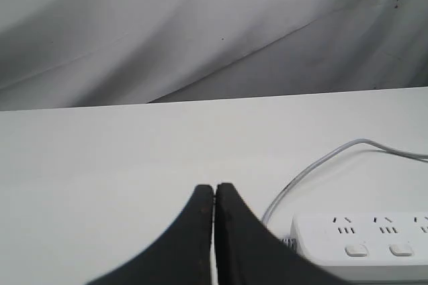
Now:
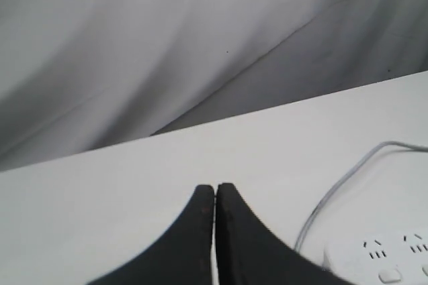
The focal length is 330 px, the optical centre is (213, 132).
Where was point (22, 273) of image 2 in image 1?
out of view
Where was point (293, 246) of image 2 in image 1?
[262, 215]
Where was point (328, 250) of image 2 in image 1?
[297, 221]
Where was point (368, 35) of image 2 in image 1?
[361, 49]
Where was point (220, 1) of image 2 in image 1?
out of view
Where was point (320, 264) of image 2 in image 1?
[287, 237]
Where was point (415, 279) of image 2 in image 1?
[381, 256]
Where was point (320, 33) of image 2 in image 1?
[316, 37]
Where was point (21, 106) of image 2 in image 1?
[2, 55]
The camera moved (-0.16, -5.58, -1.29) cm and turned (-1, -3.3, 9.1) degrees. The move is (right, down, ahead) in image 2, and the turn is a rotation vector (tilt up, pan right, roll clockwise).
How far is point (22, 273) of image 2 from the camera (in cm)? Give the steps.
Same point in image 1: out of view, so can't triangulate
Depth ≈ 44.7 cm
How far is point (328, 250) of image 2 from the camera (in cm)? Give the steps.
Same point in image 1: (297, 221)
Lens distortion: small
Without the rotation = (297, 221) rotated by (1, 3.3, -9.1) degrees = (330, 200)
Disparity in y = 200 - 250 = -50 px
Pixels from centre = 200 - 132 = 68 px
Depth = (focal length · move down - pixels from centre · move ahead) / disparity = (330 · (-5.58) - 68 · (-1.29)) / (-50) = (-1841.4 - (-87.72)) / (-50) = -1753.68 / (-50) = 35.1 cm
